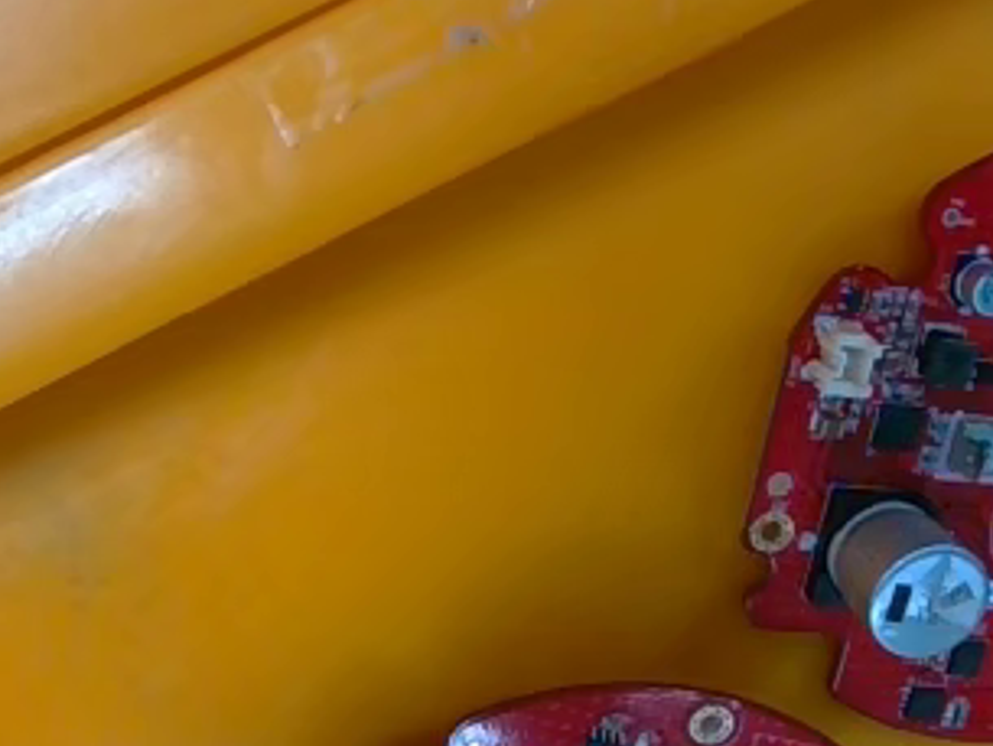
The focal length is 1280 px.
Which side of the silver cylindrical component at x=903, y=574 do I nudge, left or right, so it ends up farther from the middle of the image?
left
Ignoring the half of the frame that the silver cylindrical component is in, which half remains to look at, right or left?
left
